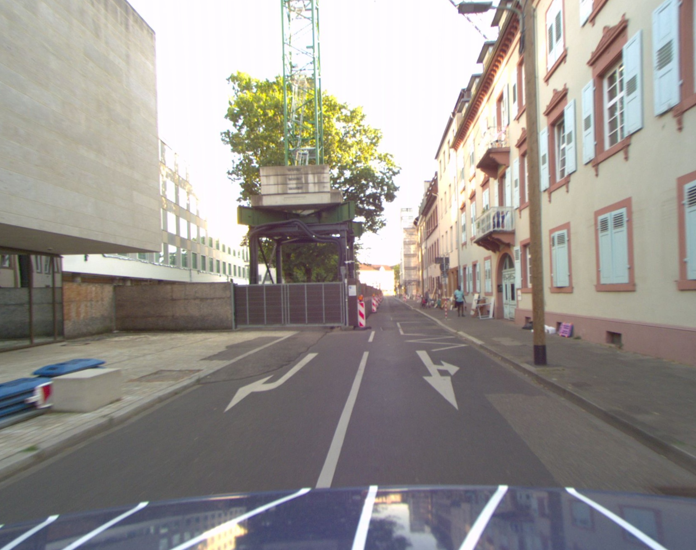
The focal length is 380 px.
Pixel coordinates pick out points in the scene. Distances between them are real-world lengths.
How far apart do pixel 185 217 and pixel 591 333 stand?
137 ft

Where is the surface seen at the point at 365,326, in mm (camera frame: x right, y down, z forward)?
(929, 2516, 18384)

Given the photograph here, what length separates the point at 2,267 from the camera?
34.6 meters

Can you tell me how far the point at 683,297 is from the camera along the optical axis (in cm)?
616

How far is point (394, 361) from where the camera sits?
9157 millimetres

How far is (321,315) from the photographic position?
16.4 metres

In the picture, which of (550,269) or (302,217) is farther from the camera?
(302,217)

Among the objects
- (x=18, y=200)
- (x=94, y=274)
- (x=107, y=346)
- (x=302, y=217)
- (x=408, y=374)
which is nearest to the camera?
(x=408, y=374)

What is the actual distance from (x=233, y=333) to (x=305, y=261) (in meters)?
23.0

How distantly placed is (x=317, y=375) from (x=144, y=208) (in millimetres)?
8680

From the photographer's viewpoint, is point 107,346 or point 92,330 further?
point 92,330

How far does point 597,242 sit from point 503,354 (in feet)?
11.5

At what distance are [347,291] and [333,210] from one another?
752 centimetres

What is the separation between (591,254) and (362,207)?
105ft

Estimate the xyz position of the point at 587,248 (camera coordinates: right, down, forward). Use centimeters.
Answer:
(611, -66, 937)

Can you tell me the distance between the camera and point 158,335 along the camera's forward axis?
16.8m

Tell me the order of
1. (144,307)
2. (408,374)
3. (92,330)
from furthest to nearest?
(144,307) → (92,330) → (408,374)

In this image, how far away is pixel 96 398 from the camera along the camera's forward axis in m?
5.45

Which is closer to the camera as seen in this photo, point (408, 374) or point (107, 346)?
point (408, 374)

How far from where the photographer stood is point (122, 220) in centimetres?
1179

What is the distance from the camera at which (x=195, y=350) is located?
11719 millimetres

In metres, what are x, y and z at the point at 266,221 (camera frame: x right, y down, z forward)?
(-4.54, -3.03, 22.49)

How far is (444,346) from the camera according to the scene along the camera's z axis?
11.2 metres
